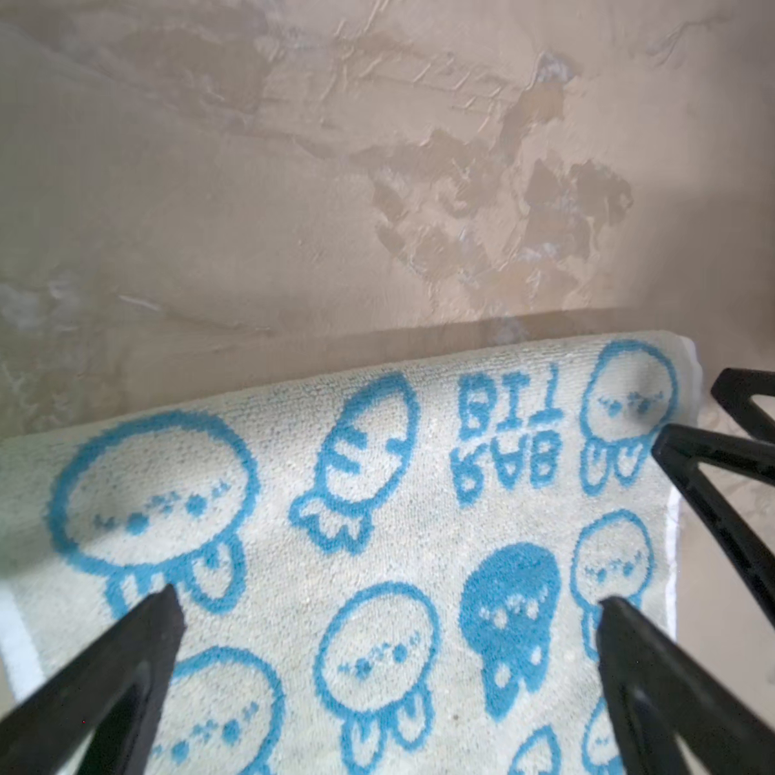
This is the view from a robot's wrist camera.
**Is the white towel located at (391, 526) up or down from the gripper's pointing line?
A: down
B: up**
A

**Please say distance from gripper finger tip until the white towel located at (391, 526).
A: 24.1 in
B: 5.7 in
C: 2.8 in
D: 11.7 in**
C

